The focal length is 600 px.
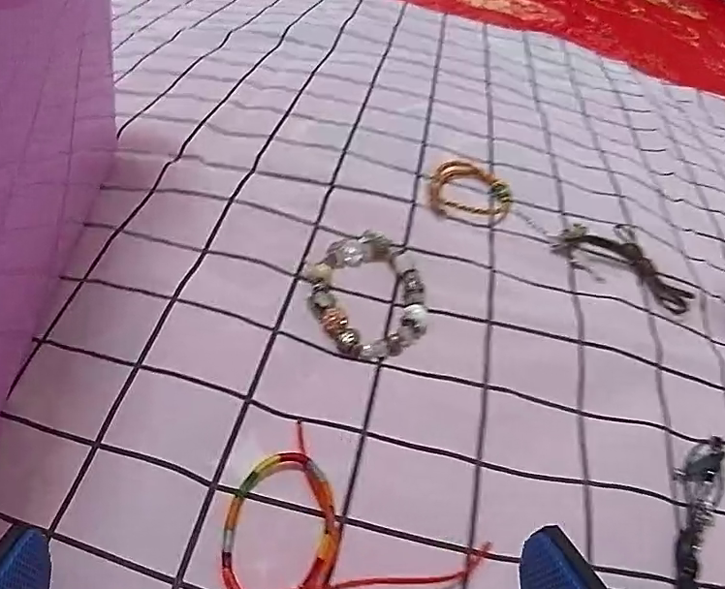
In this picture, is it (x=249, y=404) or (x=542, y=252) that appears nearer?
(x=249, y=404)

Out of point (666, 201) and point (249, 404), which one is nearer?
point (249, 404)

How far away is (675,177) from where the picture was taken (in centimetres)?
44.6

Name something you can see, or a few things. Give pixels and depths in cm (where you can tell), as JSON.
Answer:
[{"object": "orange cord bracelet", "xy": [469, 191]}, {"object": "beaded bracelet", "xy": [364, 295]}, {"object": "pink checked bedspread", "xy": [480, 65], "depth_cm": 53.6}]

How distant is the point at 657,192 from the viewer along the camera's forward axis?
1.375 feet

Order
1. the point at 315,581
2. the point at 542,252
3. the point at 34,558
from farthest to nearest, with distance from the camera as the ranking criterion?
1. the point at 542,252
2. the point at 315,581
3. the point at 34,558

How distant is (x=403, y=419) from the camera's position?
23.4 centimetres

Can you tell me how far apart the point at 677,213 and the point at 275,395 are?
1.109ft

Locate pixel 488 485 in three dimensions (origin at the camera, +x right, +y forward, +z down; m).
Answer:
(0.050, 0.217, 0.072)

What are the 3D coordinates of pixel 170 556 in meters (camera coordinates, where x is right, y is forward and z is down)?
(-0.062, 0.175, 0.086)

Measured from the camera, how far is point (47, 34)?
7.38 inches

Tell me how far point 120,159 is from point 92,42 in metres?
0.098

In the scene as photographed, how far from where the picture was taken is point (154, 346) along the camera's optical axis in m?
0.235

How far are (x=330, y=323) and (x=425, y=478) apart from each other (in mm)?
83

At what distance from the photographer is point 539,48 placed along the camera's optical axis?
0.612 m

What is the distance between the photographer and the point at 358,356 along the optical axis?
254 millimetres

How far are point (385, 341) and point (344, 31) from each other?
1.303 ft

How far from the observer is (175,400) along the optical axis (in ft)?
0.716
